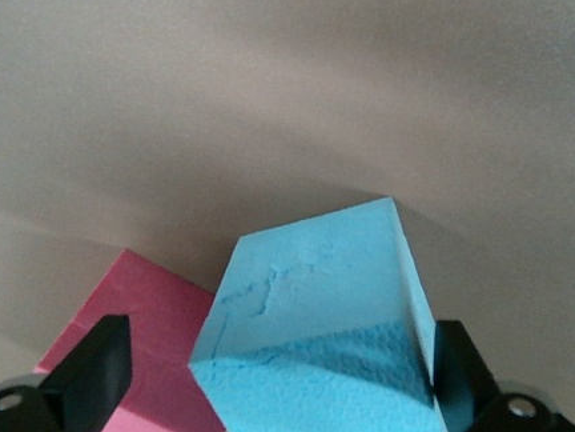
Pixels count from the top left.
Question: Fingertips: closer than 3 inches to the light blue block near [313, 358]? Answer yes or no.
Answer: yes

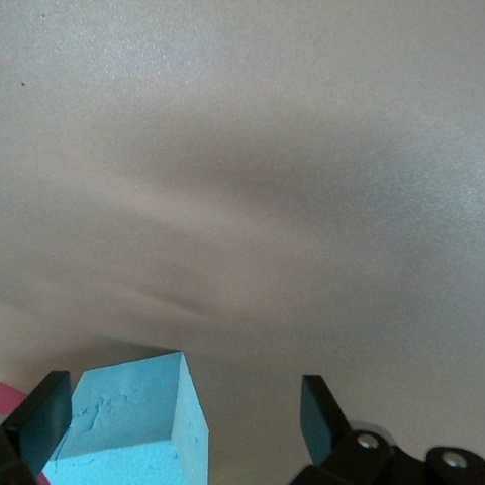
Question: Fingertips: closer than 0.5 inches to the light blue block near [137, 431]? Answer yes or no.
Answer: no

